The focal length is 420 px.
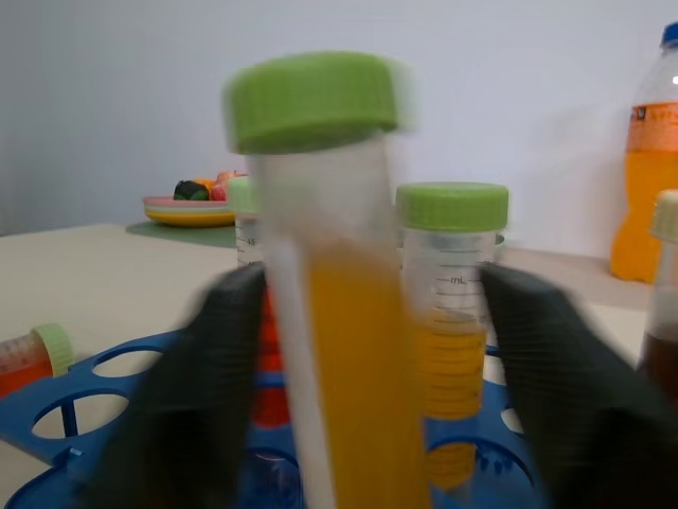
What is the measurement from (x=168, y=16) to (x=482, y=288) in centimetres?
89.6

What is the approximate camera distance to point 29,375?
212mm

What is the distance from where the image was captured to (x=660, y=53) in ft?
1.320

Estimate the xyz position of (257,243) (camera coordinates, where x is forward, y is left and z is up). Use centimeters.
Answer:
(14.5, 2.7, 0.4)

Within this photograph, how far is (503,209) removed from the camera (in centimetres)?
11.3

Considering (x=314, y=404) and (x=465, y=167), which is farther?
(x=465, y=167)

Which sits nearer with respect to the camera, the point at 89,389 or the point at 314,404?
the point at 314,404

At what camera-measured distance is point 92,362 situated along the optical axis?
0.160m

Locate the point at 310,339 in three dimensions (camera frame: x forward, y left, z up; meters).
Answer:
(0.079, 0.005, -0.016)

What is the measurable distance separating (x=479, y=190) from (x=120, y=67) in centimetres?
96.5

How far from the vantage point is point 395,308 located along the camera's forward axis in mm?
82

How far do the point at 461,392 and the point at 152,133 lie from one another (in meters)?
0.879

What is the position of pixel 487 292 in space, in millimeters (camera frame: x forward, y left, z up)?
(90, -33, -8)

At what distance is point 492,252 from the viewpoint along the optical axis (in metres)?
0.115

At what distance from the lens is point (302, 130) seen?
6.9 centimetres

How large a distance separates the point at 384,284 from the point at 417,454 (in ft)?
0.126

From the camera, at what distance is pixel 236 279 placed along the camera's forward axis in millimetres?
83

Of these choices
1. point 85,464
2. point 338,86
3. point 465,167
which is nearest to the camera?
point 338,86

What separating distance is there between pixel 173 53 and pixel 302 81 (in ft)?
2.829

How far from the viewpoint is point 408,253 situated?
122 millimetres

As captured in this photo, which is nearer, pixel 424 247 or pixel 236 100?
pixel 236 100

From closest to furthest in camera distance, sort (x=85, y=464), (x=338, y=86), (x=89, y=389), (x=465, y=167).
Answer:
(x=338, y=86) → (x=85, y=464) → (x=89, y=389) → (x=465, y=167)

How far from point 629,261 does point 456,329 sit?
401 mm
